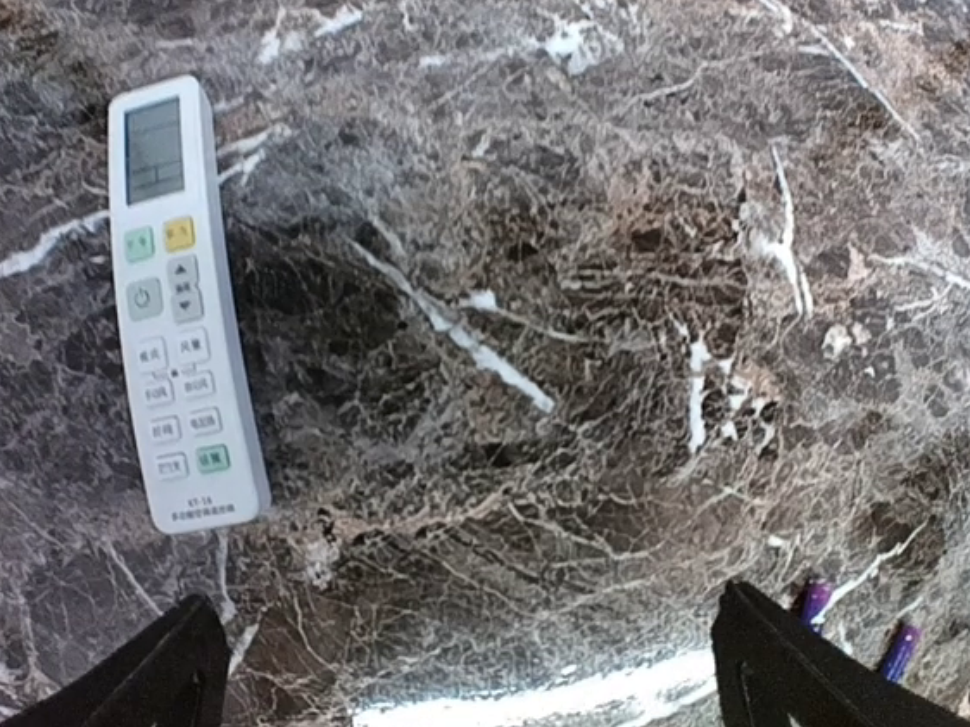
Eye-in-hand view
Prompt: Based on the wrist camera image, which vertical direction must the end effector shift to point directly at the purple battery at (905, 643)?
Response: Down.

Prompt: How far in front of the end effector tip, along its axis, is the white remote control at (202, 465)? A rough figure will do.
Response: About 0.06 meters.

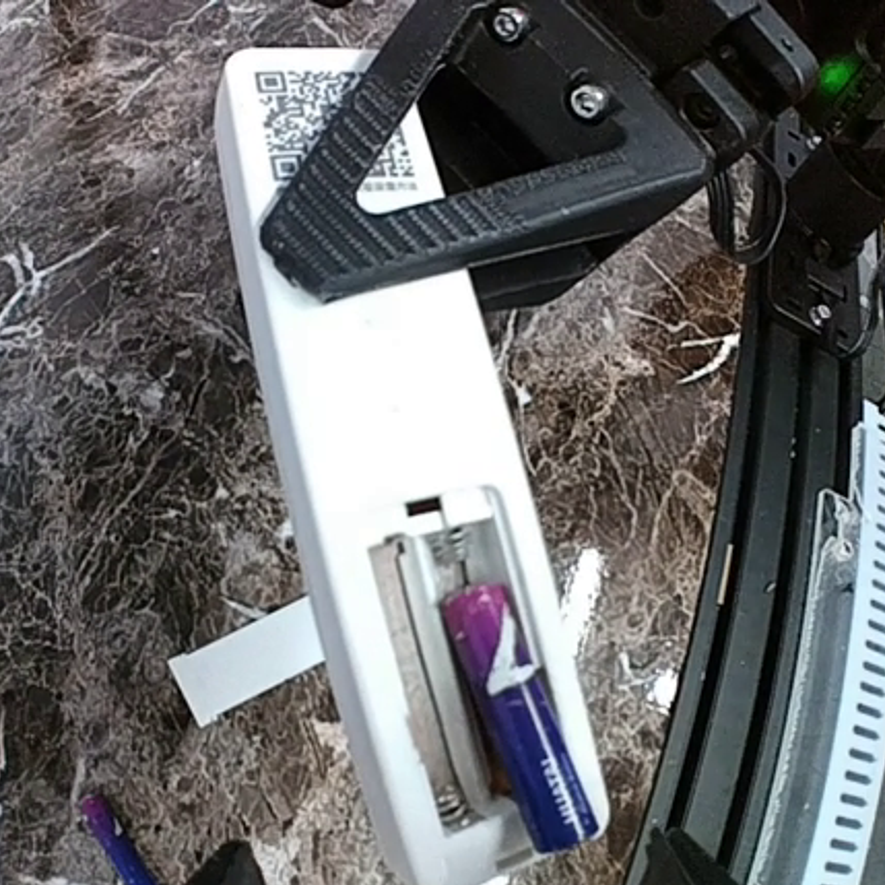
Prompt: Based on the wrist camera image, which vertical direction must the end effector shift to point directly at the purple battery at (502, 671)?
Response: Up.

Prompt: How far in front of the end effector tip, along its axis, is the purple battery at (502, 671)? A rough figure will do.
Response: About 0.02 meters.

